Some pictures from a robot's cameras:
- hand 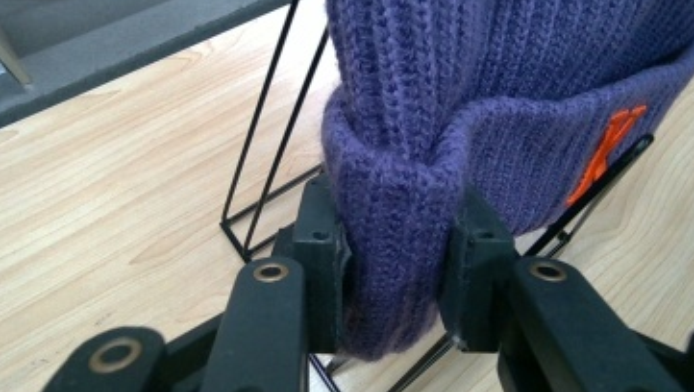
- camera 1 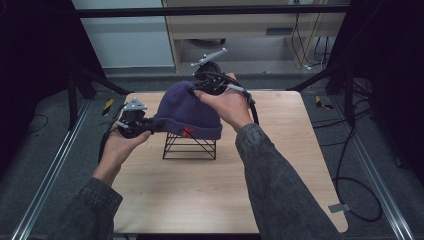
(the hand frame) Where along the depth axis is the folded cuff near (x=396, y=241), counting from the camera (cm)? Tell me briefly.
Relative to the camera, the folded cuff near (x=396, y=241) sits at a depth of 7.7 cm.

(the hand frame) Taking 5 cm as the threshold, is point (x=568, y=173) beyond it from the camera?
yes

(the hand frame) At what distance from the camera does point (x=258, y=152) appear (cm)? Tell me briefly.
Point (x=258, y=152) lies at roughly 33.4 cm from the camera.

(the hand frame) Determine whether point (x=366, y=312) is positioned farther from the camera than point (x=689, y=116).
no

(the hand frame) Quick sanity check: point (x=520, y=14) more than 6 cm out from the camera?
yes

